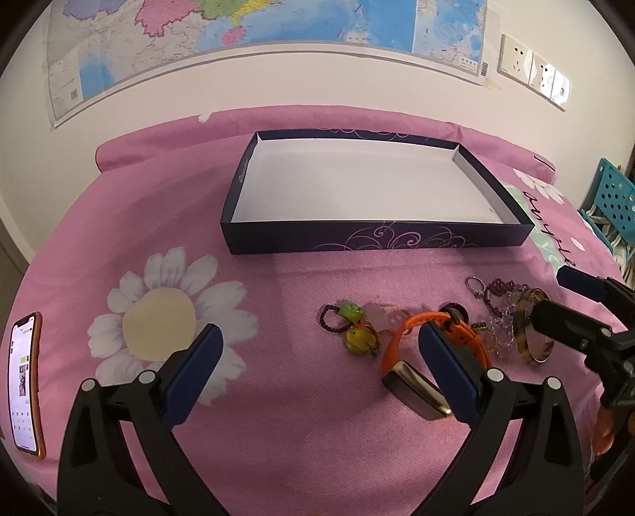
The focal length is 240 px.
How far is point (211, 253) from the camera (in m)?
0.179
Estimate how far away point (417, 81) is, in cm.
30.0
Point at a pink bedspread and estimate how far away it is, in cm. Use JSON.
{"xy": [296, 427], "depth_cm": 10.4}
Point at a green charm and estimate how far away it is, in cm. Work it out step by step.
Position in the image: (351, 310)
Edge pixels: (341, 305), (361, 318)
Size in the image = √((361 - 341)² + (318 - 305)²) = 24 px
Actual size ≈ 1.5 cm
Depth = focal length · actual size / size in the image = 240 · 1.5 / 24 = 15.0 cm
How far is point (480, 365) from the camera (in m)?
0.068
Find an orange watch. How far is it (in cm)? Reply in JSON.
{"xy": [413, 389], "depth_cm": 10.0}
